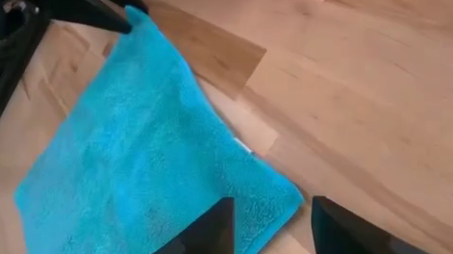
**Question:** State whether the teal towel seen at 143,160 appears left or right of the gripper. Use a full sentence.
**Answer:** Measured against the claw, the teal towel seen at 143,160 lies left.

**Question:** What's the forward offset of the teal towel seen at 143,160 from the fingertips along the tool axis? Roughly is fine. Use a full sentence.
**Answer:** The remaining forward travel before the fingers are even with the teal towel seen at 143,160 is 16 centimetres.

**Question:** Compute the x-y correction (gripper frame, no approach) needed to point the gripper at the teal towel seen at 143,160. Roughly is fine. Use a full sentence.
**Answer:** It's 10 centimetres to the left and 4 centimetres down in the gripper's frame.

